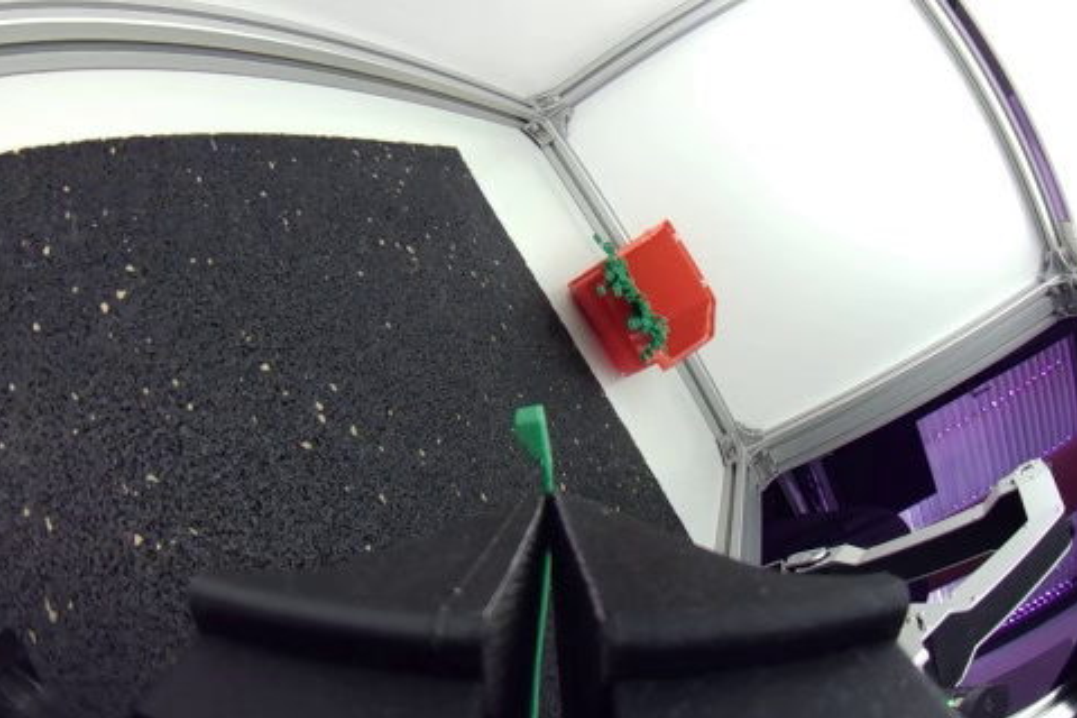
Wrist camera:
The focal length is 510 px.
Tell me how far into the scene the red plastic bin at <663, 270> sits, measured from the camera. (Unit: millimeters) 709 mm
